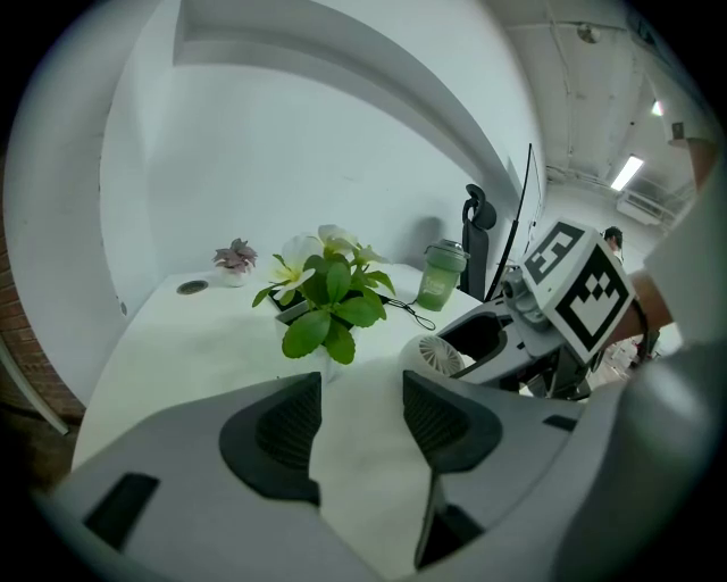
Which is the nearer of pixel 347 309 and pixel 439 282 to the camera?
pixel 347 309

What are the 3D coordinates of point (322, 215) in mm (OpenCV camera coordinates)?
(-133, -236, 512)

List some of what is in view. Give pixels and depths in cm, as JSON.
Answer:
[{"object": "fan", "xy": [439, 356], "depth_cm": 15.3}]

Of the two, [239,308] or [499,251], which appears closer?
[239,308]

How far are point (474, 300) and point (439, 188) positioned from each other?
2.014 ft

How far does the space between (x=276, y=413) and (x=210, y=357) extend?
0.583ft

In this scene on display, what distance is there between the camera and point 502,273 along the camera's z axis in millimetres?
970

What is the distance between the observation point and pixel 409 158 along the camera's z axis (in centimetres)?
58.9

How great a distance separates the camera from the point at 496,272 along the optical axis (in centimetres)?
98.9

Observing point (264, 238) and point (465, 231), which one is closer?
point (264, 238)

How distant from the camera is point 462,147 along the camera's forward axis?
71.8cm

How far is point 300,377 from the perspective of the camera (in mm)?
86

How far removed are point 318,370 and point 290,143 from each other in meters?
0.545

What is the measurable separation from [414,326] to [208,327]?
0.330m

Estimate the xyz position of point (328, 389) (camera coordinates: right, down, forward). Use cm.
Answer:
(-3.6, 10.4, 16.2)

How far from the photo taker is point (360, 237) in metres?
0.630

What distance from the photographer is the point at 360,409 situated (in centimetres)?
14.7

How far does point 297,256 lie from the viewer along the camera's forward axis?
12.6 centimetres
